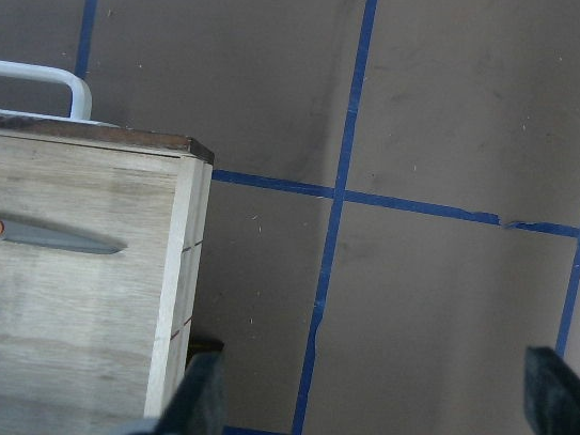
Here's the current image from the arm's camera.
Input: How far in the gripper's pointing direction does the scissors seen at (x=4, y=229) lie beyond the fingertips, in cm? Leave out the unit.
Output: 16.4
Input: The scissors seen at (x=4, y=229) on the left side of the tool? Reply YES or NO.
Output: YES
